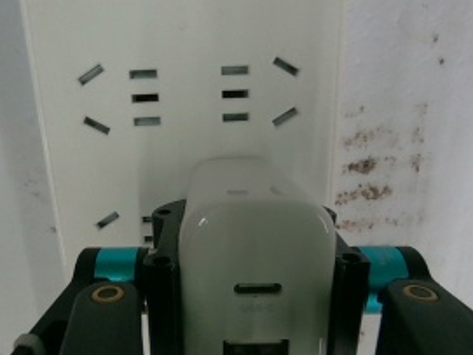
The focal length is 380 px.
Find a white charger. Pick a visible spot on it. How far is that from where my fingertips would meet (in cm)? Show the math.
Where the fingertips would meet: pixel (230, 231), depth ~ 11.2 cm
White charger: pixel (257, 280), depth ~ 7.6 cm
Ahead = object depth - fingertip depth = 7.6 - 11.2 = -3.6 cm
Right of the fingertips ~ 0.3 cm
Down from the fingertips ~ 0.8 cm
Distance = sqrt(ahead**2 + right**2 + down**2) = sqrt((-3.6)**2 + 0.3**2 + 0.8**2) = 3.7 cm
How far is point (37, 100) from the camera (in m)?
0.105
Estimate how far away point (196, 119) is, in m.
0.108
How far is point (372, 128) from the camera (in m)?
0.140
